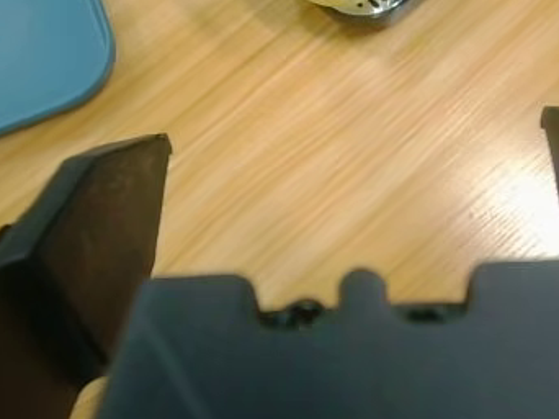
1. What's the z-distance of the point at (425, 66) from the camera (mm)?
It's about 255 mm away.
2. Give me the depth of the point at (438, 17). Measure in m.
The camera is 0.258 m from the point at (438, 17).
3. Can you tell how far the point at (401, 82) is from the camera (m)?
Depth: 0.256 m.
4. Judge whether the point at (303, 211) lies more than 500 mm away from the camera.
No
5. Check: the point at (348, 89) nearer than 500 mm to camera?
Yes
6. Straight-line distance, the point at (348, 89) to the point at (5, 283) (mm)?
Best guess: 211 mm.
